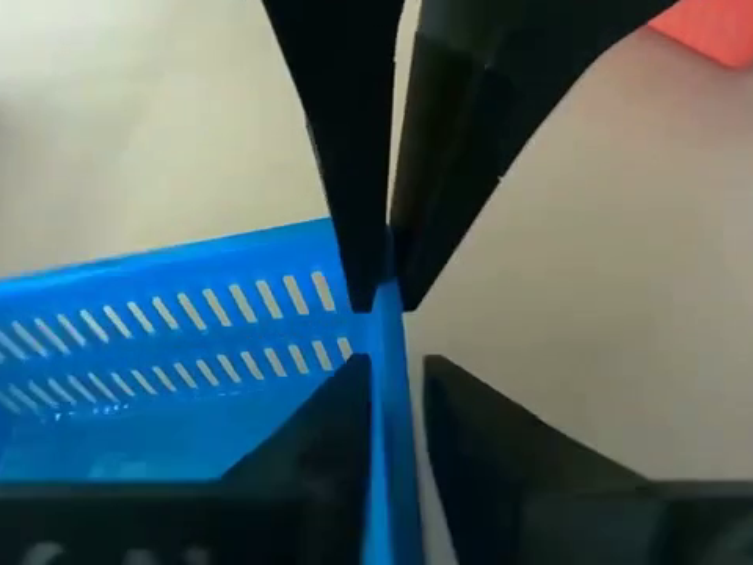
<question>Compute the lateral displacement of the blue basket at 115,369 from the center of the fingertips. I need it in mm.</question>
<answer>80 millimetres left to line up with the blue basket at 115,369.</answer>
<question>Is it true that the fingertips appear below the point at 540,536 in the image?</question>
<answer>No.</answer>
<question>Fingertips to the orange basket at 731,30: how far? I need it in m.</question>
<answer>Estimated at 0.197 metres.</answer>
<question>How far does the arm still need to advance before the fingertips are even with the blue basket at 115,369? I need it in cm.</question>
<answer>It's 3.5 centimetres.</answer>
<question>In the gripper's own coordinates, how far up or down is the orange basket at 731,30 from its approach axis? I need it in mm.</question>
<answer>The TCP, moving up or down in the gripper's own frame to center on the orange basket at 731,30, needs to go 82 millimetres up.</answer>
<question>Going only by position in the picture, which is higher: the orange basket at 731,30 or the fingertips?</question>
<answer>The orange basket at 731,30 is higher in the picture.</answer>
